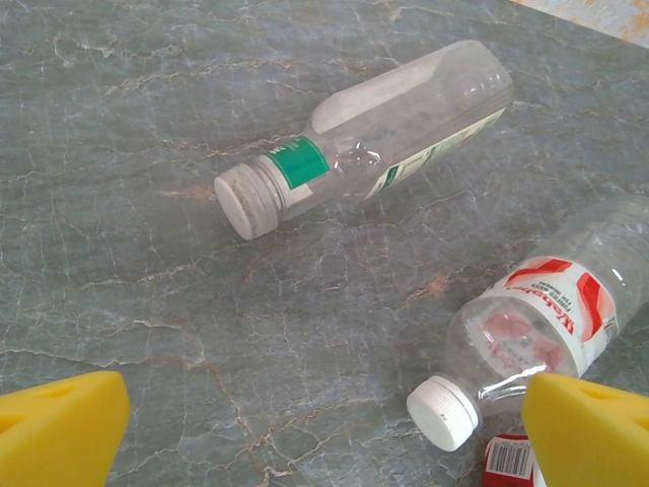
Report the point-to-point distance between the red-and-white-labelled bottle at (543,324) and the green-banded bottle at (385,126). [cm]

13.6 cm

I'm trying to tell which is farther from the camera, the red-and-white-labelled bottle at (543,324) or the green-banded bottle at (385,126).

the green-banded bottle

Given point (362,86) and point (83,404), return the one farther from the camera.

point (362,86)

